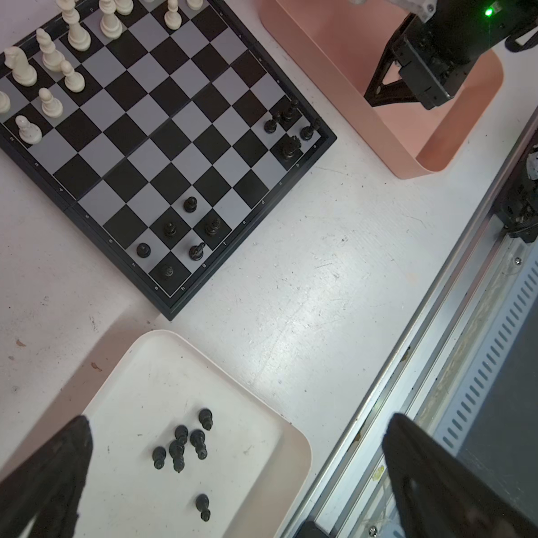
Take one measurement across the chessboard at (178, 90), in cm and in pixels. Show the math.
True size ≈ 24.6 cm
Edge pixels: (58, 206), (244, 27)
Apparent size = √((244 − 58)² + (206 − 27)²) = 258 px
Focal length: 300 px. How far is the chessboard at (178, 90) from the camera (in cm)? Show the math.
Depth = focal length × true size / apparent size = 300 × 24.6 / 258 = 28.6 cm
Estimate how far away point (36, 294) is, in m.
0.26
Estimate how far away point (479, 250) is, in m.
0.38
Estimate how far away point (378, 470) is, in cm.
32.3
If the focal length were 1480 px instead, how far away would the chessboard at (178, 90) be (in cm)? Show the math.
Depth = focal length × true size / apparent size = 1480 × 24.6 / 258 = 141.1 cm
